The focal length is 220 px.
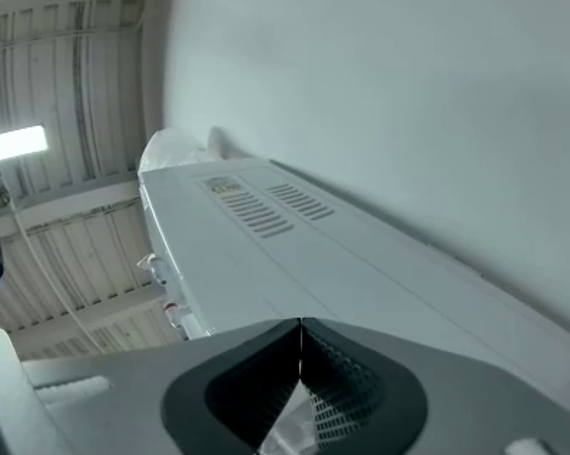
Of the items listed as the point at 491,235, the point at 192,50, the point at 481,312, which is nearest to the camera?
the point at 481,312

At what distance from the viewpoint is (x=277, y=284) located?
0.188 meters

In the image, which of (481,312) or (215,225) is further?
(215,225)

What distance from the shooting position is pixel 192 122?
33.99 inches

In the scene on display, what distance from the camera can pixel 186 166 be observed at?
1.319ft

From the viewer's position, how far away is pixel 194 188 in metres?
0.327

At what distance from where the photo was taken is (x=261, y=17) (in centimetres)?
38.5

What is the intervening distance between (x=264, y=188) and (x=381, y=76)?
24.8 centimetres

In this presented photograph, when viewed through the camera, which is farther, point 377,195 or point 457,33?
point 377,195

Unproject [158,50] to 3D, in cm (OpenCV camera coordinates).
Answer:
(-99.3, -130.8, 122.9)

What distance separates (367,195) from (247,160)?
0.278m

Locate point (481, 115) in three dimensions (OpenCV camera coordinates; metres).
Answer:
(0.221, -0.125, 0.169)

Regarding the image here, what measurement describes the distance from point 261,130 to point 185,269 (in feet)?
1.356

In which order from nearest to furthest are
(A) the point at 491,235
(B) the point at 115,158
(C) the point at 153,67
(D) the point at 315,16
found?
(A) the point at 491,235 → (D) the point at 315,16 → (C) the point at 153,67 → (B) the point at 115,158

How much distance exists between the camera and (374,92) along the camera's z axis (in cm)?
26.2

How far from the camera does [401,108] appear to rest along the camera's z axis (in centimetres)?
24.1

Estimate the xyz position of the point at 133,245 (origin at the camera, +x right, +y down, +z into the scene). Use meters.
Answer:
(-1.792, 0.232, 2.333)

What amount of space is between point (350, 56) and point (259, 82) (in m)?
0.256

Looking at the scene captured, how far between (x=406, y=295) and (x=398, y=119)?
8.94 inches

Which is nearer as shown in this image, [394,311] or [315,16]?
[394,311]

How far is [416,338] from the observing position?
0.464 feet

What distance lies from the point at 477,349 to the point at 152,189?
436 mm

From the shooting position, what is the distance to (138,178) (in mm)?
1831
